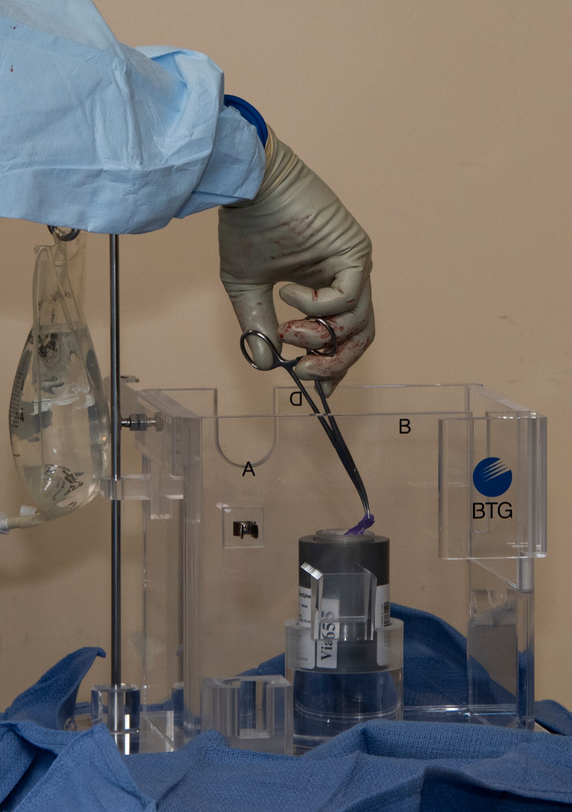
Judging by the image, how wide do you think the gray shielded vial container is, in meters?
0.071

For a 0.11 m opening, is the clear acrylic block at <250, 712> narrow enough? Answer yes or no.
Yes

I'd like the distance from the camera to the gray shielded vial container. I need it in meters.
0.891

